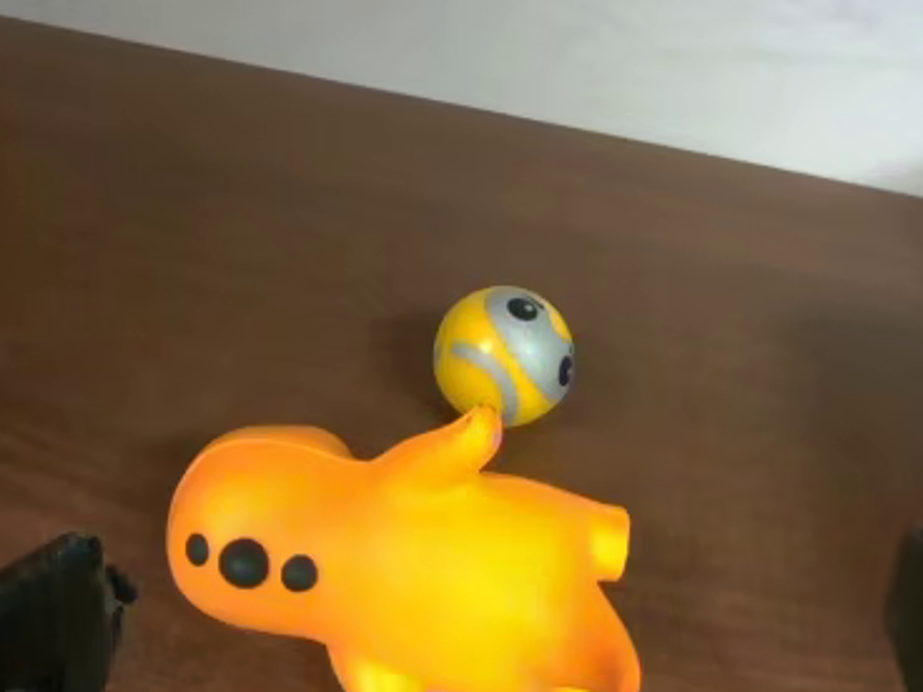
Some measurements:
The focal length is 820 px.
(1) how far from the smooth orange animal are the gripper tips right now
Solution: 128 millimetres
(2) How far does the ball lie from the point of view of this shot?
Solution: 306 millimetres
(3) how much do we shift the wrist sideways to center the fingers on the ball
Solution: 3 millimetres left
